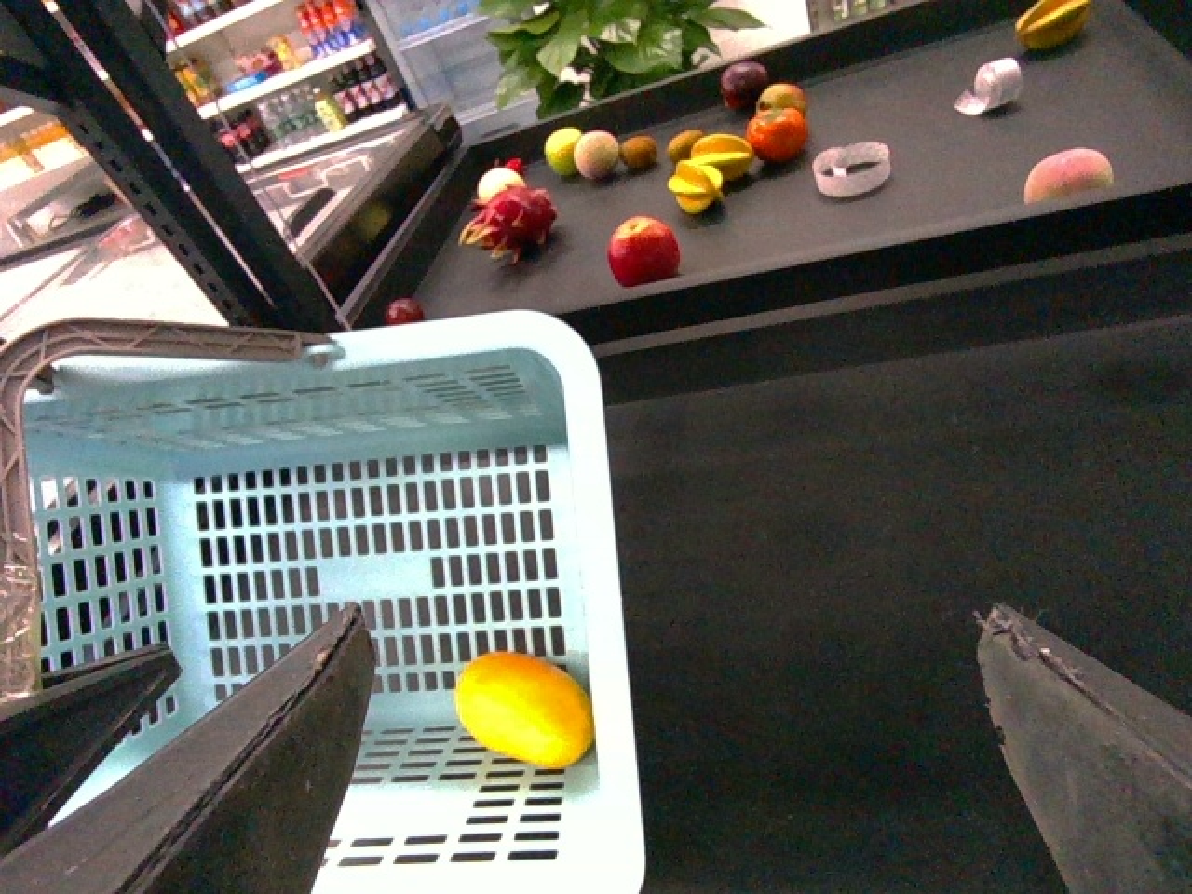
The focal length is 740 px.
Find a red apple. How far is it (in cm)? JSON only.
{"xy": [643, 246], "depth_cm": 99.3}
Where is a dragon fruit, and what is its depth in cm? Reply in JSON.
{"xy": [514, 218], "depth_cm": 119.4}
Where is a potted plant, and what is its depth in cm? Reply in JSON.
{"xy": [552, 47], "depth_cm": 207.2}
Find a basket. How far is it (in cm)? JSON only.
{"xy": [412, 474], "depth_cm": 56.0}
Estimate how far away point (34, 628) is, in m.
0.248
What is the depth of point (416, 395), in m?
0.416
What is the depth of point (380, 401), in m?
0.429
